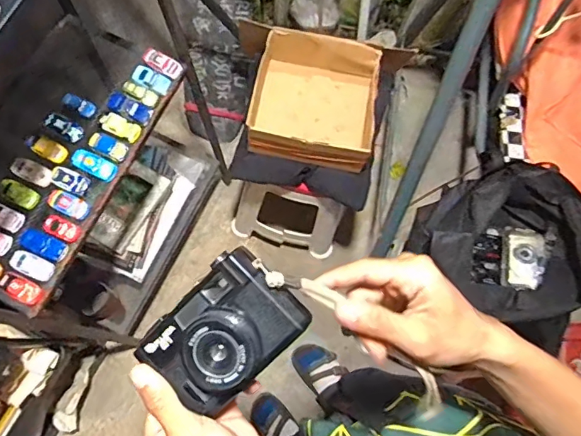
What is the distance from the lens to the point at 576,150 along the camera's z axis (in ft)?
4.121

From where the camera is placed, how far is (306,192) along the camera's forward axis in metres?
1.088

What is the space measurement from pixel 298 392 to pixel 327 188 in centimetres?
65.7

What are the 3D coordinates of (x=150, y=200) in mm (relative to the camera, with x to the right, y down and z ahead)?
(-376, -48, 1211)

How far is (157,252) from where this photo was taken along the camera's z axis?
130.9 centimetres

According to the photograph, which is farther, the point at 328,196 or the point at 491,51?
the point at 491,51

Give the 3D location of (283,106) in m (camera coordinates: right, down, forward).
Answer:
(-0.018, -0.269, 1.121)

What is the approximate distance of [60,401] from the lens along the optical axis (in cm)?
124.8

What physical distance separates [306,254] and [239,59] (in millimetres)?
652

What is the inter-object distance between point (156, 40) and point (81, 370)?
0.971 metres

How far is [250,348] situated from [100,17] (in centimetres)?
108.1

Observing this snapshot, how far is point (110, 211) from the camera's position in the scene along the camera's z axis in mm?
1180

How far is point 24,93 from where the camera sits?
0.896 metres

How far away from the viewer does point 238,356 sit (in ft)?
0.923

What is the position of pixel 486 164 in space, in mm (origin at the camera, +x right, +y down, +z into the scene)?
(427, -118, 1040)

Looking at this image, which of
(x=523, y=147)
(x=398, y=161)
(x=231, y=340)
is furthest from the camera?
(x=398, y=161)

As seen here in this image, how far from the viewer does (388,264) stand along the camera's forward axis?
12.38 inches

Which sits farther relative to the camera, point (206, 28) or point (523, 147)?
point (206, 28)

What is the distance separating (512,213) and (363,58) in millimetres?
485

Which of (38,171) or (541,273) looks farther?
(541,273)

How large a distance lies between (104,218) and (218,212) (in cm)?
42.9

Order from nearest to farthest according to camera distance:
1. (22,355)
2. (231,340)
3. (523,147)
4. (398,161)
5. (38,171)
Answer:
(231,340), (38,171), (22,355), (523,147), (398,161)

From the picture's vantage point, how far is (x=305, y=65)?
1.090 meters
